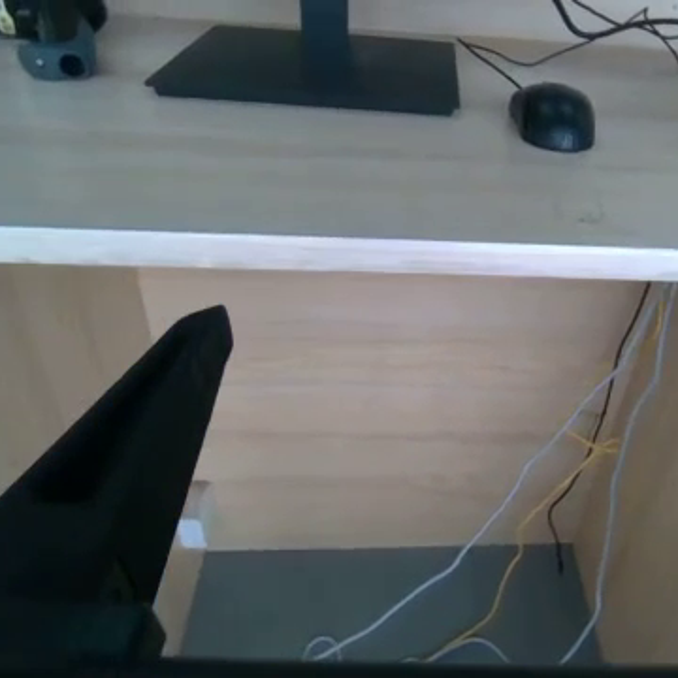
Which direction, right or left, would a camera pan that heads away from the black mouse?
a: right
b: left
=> b: left
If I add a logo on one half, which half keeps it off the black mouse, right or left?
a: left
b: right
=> a: left
